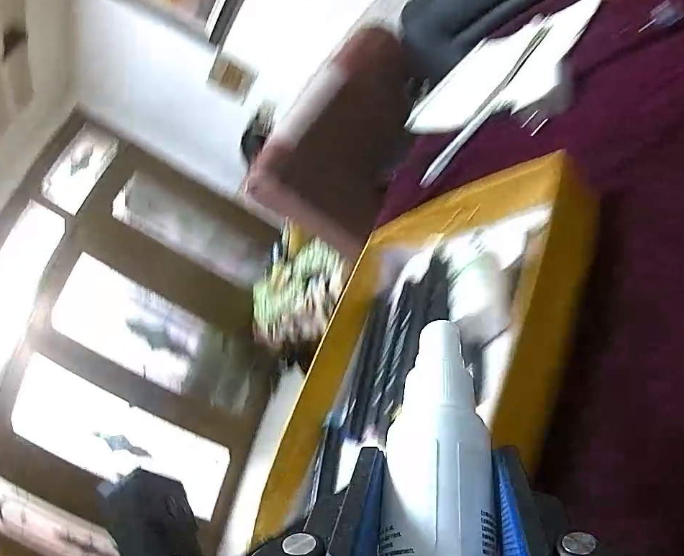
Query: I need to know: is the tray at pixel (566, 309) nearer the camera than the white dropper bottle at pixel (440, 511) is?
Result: No
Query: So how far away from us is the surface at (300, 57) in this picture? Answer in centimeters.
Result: 210.2
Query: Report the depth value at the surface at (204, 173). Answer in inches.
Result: 131.7
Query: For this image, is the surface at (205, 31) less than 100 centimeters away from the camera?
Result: No
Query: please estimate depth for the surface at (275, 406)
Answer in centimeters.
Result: 295.4
